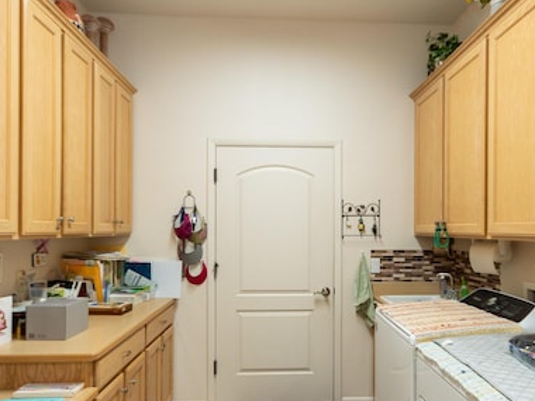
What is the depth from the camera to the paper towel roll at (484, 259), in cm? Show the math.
Edges: (483, 241), (483, 274)
Physical span across the view ≈ 19.6 cm
Apparent span = 274 - 241 = 33 px
Focal length ≈ 390 px
Distance = focal length × physical span / apparent span = 390 × 19.6 / 33 = 231.6 cm
